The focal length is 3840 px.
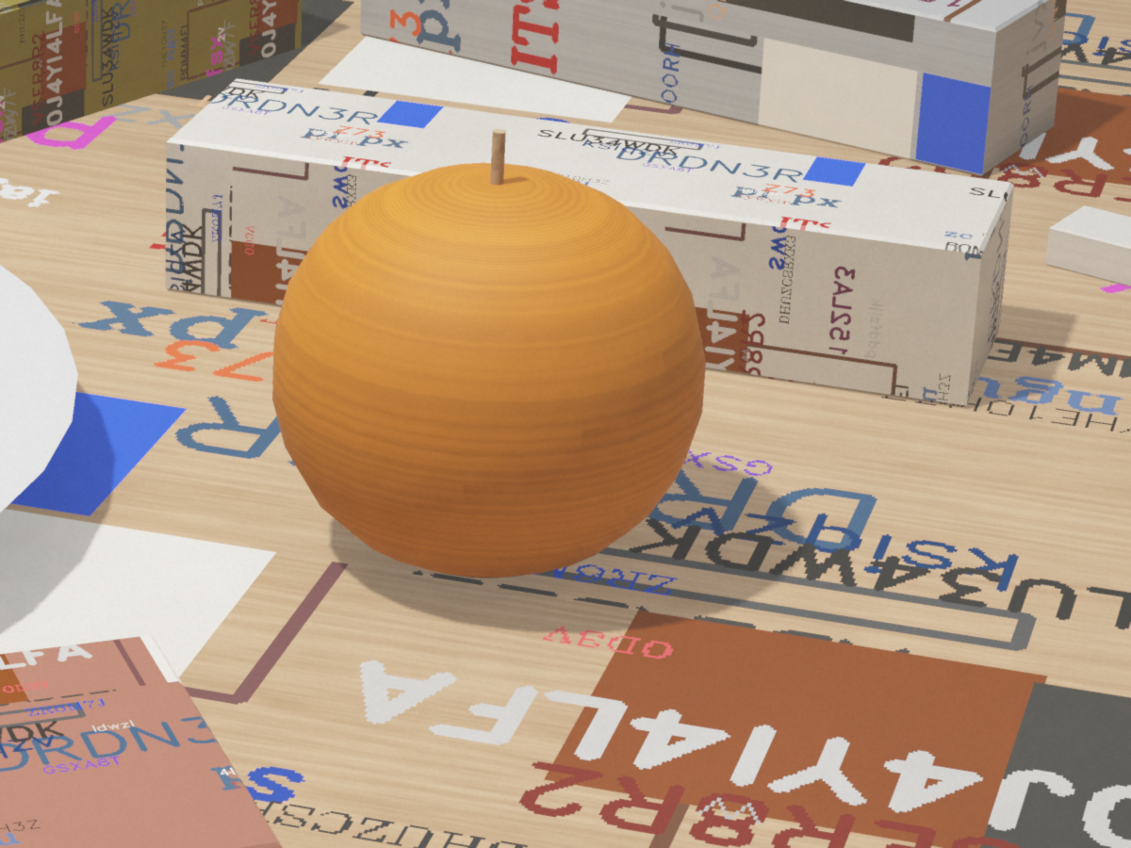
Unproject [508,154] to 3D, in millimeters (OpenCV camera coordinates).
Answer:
(-13, -59, 847)

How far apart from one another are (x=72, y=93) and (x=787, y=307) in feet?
0.739

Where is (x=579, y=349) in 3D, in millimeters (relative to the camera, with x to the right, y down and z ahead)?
(2, -14, 695)

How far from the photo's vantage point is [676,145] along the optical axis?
2.816ft

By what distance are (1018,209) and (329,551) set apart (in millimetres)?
260

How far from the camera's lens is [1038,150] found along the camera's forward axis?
38.44 inches

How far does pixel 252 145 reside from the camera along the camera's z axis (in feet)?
2.772

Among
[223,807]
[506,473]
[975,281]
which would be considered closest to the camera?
[223,807]

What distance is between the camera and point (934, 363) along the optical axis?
0.820 meters

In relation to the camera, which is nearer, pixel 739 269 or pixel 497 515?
pixel 497 515

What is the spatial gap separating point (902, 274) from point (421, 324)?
156 millimetres

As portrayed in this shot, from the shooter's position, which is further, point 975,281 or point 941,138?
point 941,138

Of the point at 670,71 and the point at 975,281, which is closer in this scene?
the point at 975,281

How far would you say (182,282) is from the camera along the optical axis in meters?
0.859

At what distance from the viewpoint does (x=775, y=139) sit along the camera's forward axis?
38.34 inches

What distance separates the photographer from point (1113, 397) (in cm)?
83.2

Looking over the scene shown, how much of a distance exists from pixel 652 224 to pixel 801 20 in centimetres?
15.8

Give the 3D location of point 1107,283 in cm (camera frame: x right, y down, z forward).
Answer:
(12.6, -3.3, 89.4)

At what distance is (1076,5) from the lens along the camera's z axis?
109.1cm

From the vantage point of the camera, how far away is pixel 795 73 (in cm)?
97.2

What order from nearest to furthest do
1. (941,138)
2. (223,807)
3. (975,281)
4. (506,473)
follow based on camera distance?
(223,807) < (506,473) < (975,281) < (941,138)

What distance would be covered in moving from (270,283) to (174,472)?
91 millimetres
